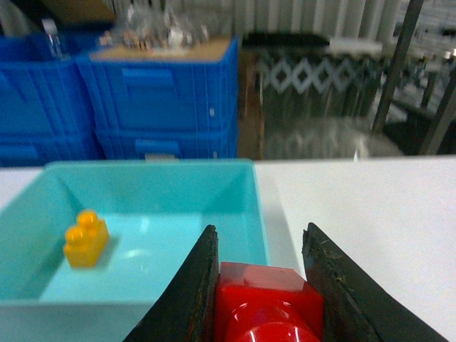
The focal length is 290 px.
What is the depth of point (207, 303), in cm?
7.4
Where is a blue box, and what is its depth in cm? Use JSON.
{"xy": [155, 238], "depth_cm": 43.5}
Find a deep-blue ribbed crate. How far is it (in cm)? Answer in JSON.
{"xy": [30, 151], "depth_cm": 63.2}
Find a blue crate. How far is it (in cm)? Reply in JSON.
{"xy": [138, 95], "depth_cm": 61.0}
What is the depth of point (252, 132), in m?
1.081
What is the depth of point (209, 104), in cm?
61.3
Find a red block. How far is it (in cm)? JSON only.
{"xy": [265, 304], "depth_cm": 7.3}
